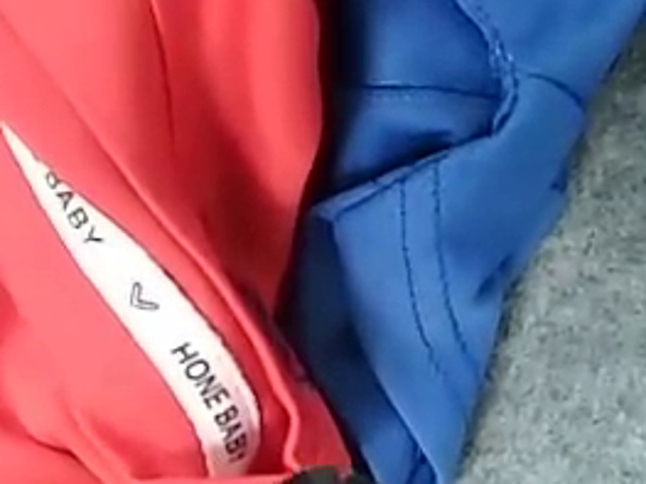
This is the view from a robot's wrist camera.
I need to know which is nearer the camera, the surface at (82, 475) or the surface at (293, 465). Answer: the surface at (293, 465)
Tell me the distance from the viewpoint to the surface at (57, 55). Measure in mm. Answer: 143 mm
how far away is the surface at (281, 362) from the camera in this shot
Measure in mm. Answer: 161 mm
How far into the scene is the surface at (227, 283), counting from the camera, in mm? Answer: 155 mm
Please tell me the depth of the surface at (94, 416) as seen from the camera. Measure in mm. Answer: 165 mm
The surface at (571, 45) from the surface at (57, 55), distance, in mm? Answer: 76 mm
